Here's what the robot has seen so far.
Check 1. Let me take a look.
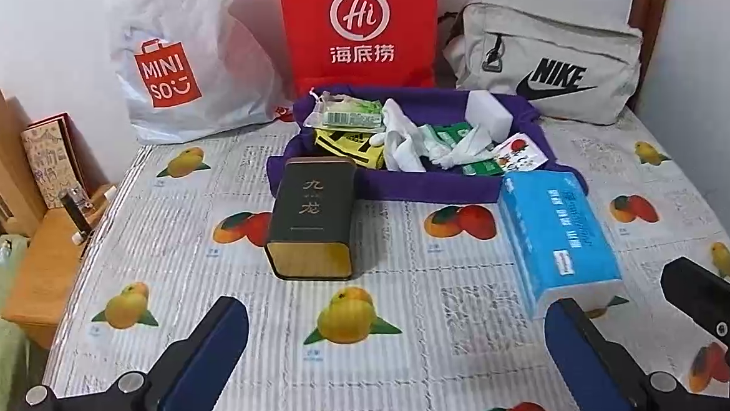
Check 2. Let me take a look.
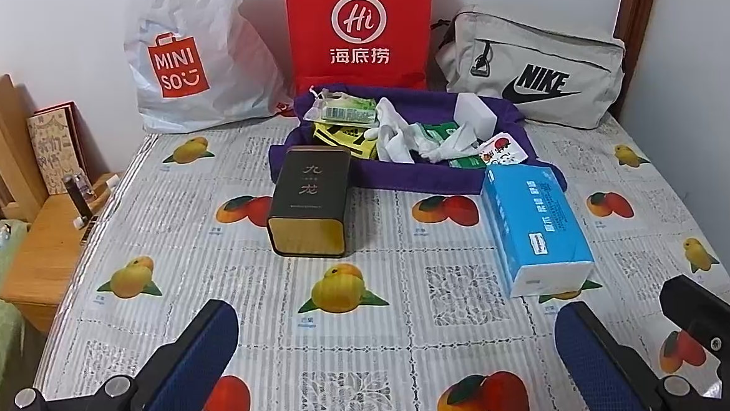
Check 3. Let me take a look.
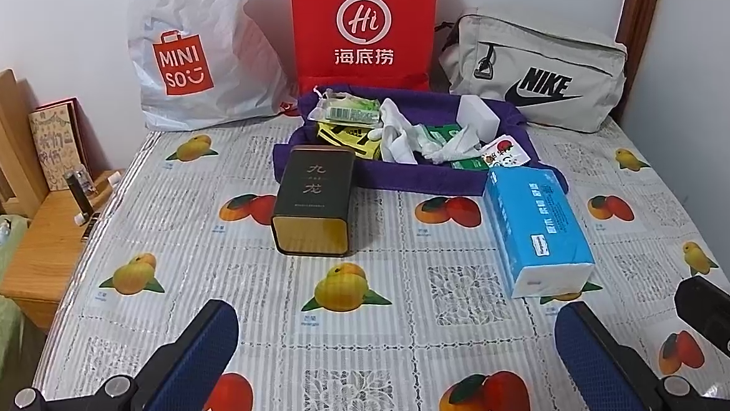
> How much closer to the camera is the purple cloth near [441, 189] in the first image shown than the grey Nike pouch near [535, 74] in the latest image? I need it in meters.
0.162m
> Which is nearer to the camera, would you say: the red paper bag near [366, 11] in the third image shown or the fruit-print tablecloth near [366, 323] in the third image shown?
the fruit-print tablecloth
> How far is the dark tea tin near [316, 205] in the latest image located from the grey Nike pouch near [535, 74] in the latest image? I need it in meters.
0.447m
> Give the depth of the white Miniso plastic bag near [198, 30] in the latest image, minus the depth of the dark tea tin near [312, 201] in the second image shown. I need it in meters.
0.059m
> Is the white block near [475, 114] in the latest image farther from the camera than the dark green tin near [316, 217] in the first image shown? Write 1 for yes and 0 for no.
1
